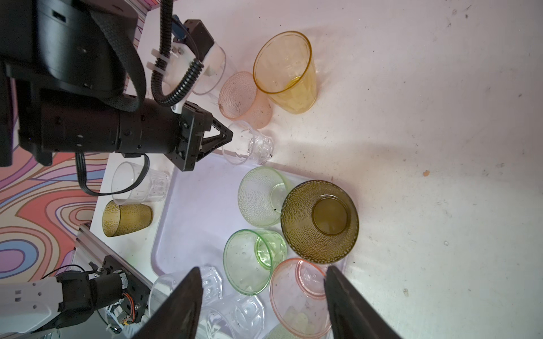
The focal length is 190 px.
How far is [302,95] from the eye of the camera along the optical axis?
0.870 ft

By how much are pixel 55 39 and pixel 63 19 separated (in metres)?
0.013

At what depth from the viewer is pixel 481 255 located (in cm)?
20.2

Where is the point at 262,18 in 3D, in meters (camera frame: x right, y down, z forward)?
(0.004, -0.297, 0.398)

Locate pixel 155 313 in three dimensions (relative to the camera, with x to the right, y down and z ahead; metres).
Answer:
(-0.037, 0.048, 0.067)

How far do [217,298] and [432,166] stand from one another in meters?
0.380

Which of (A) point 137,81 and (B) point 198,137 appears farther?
(B) point 198,137

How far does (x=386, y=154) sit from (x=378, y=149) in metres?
0.012

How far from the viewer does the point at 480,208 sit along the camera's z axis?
0.208m

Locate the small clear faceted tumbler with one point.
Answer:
[255, 145]

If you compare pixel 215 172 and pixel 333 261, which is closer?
pixel 333 261

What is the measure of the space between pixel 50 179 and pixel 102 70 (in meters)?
0.661

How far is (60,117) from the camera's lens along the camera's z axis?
144mm

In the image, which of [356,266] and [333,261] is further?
[356,266]

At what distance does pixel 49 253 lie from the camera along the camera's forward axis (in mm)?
581

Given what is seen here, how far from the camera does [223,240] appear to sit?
0.354m

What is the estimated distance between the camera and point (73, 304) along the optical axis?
35.6 centimetres

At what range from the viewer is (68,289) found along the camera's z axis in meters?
0.362
